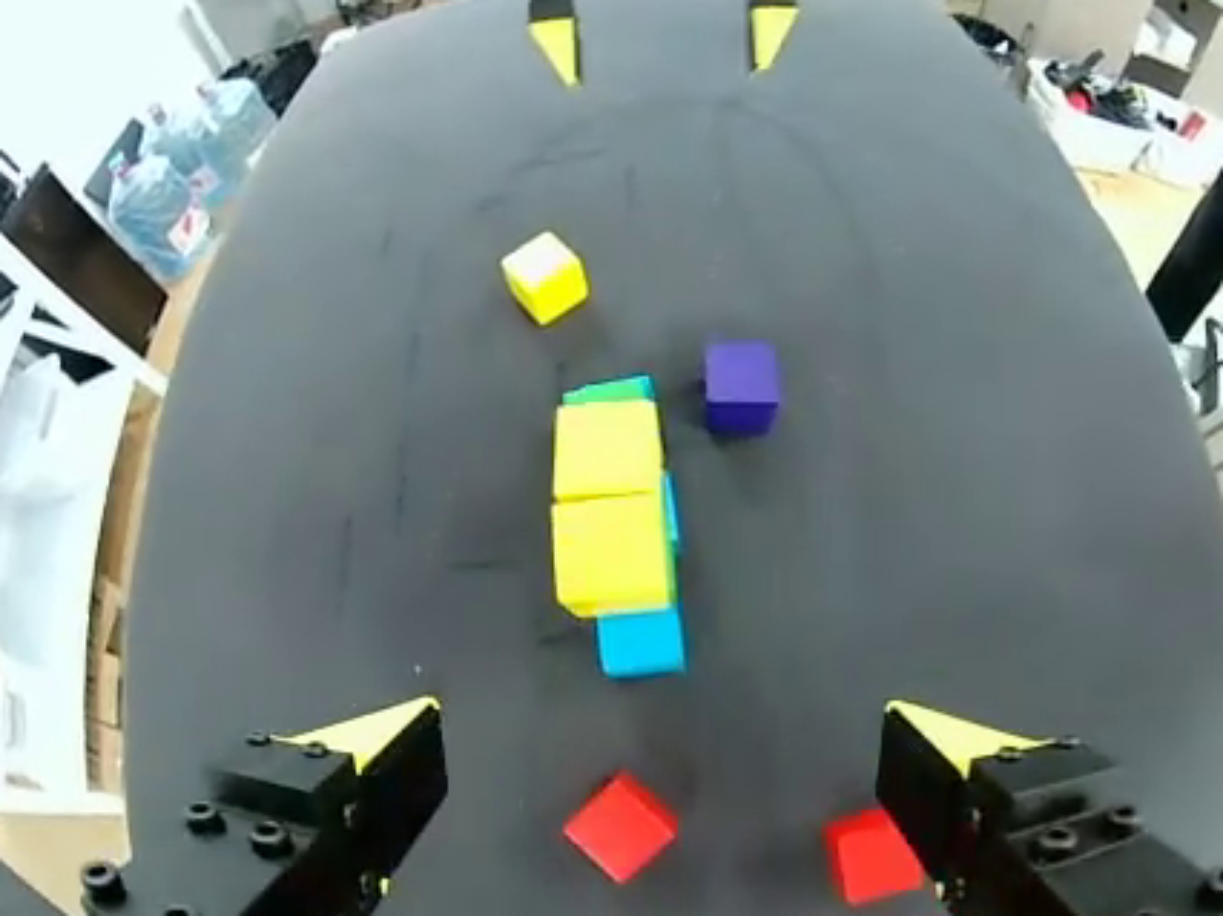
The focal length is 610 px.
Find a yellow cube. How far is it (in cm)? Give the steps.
Pixel: (546, 274)
Endpoints: (515, 298), (575, 258)
Apparent size = √((575 - 515)² + (298 - 258)²) = 72 px
Physical size ≈ 3.6 cm
Distance = focal length × physical size / apparent size = 610 × 3.6 / 72 = 30.5 cm
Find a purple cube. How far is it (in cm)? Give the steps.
Pixel: (742, 368)
Endpoints: (707, 389), (779, 389)
Apparent size = 779 - 707 = 72 px
Physical size ≈ 3.1 cm
Distance = focal length × physical size / apparent size = 610 × 3.1 / 72 = 26.3 cm
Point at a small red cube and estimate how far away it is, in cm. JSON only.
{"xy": [621, 828], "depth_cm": 19.8}
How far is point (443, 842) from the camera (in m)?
0.223
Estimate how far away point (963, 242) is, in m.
0.315
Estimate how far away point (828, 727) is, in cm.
23.2
